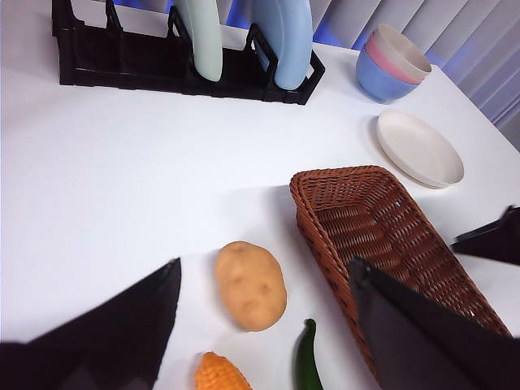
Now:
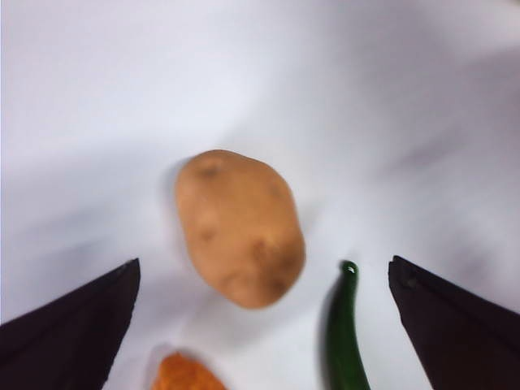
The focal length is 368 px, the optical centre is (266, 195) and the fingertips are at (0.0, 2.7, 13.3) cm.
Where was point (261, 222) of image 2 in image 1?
[266, 275]
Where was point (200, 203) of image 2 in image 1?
[233, 264]
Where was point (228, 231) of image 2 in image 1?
[249, 278]
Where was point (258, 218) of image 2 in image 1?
[265, 273]
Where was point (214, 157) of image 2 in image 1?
[240, 243]
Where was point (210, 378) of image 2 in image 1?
[230, 365]
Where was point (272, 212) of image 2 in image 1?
[272, 272]
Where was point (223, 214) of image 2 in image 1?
[246, 269]
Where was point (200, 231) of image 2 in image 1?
[232, 278]
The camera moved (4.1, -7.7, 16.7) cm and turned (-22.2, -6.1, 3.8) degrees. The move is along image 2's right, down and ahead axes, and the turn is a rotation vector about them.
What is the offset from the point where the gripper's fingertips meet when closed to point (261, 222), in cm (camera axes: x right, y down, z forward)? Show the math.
Match in image 1: (266, 275)
Lens distortion: small
With the camera's turn undone = (266, 275) rotated by (22.2, 6.1, -3.8) degrees = (306, 129)
Parallax in y = 129 − 222 = -93 px
Pixels from centre = 129 − 195 = -66 px
Depth = (focal length × move down − pixels from centre × move ahead) ÷ parallax = (368 × (-7.7) − (-66) × 16.7) ÷ (-93) = (-2833.6 − (-1102.2)) ÷ (-93) = -1731.4 ÷ (-93) = 18.6 cm
Right of the camera = (x − centre x) × depth ÷ focal length = (261 − 266) × 18.6 ÷ 368 = -0.3 cm
Down from the camera = (y − centre y) × depth ÷ focal length = (222 − 195) × 18.6 ÷ 368 = 1.4 cm
Offset = (right, down, depth) − fingertips = (-0.3, 1.4, 18.6) − (0.0, 2.7, 13.3) = (-0.3, -1.3, 5.3) cm
Is that point where the fingertips would close? no
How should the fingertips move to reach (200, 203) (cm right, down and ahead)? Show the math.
Match in image 1: (233, 264)
Lens distortion: small
With the camera's turn undone = (233, 264) rotated by (22.2, 6.1, -3.8) degrees = (273, 120)
Parallax in y = 120 − 203 = -83 px
Pixels from centre = 120 − 195 = -75 px
Depth = (focal length × move down − pixels from centre × move ahead) ÷ parallax = (368 × (-7.7) − (-75) × 16.7) ÷ (-83) = (-2833.6 − (-1252.5)) ÷ (-83) = -1581.1 ÷ (-83) = 19.0 cm
Right of the camera = (x − centre x) × depth ÷ focal length = (200 − 266) × 19.0 ÷ 368 = -3.4 cm
Down from the camera = (y − centre y) × depth ÷ focal length = (203 − 195) × 19.0 ÷ 368 = 0.4 cm
Offset = (right, down, depth) − fingertips = (-3.4, 0.4, 19.0) − (0.0, 2.7, 13.3) = (-3.4, -2.3, 5.7) cm
Is that point where the fingertips would close? no
